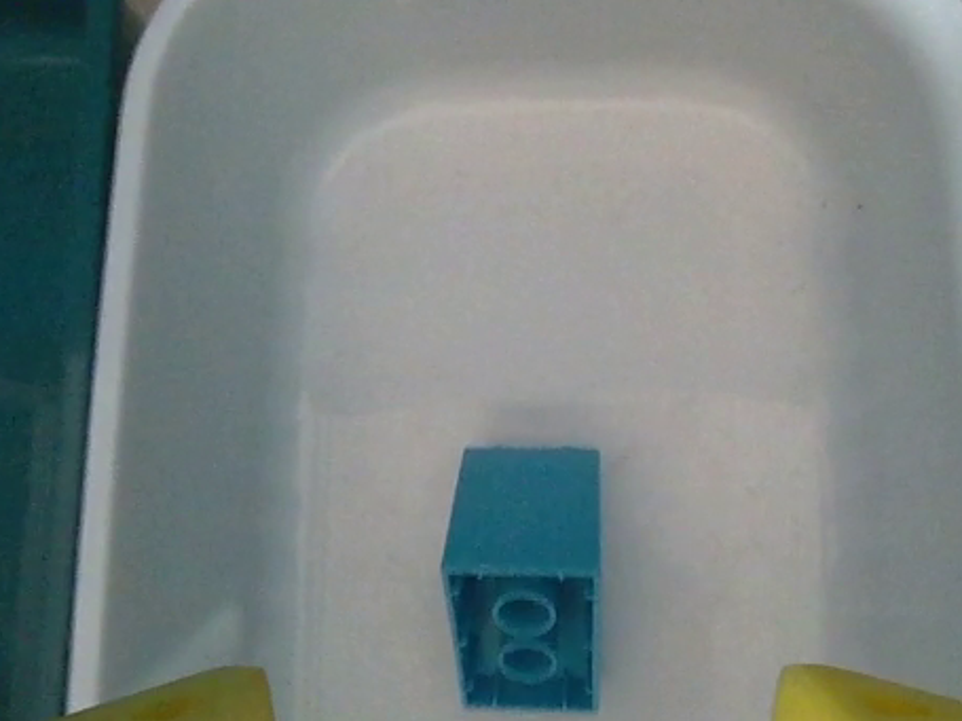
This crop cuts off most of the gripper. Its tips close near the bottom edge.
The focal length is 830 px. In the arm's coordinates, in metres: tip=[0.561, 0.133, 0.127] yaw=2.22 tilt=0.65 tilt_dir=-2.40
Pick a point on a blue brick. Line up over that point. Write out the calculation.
Blue brick: at (525, 578)
Spot straight below the gripper: (546, 637)
Error right in the picture ≈ -0.003 m
Error up in the picture ≈ 0.012 m
Picture right, in the arm's axes = (cos(yaw), sin(yaw)) = (cos(2.22), sin(2.22)) = (-0.605, 0.797)
Picture up, in the arm's axes = (-sin(yaw), cos(yaw)) = (-0.797, -0.605)
Move = error right · picture right + error up · picture up = -0.003 · (-0.605, 0.797) + 0.012 · (-0.797, -0.605) = (-0.008, -0.010) m
Target = tip + move = (0.561, 0.133) + (-0.008, -0.010) = (0.553, 0.123) m
Length of the move = √((-0.008)² + (-0.010)²) = 0.013 m
Lined up to begin with (within 0.02 m)? 0.013 < 0.02, so yes
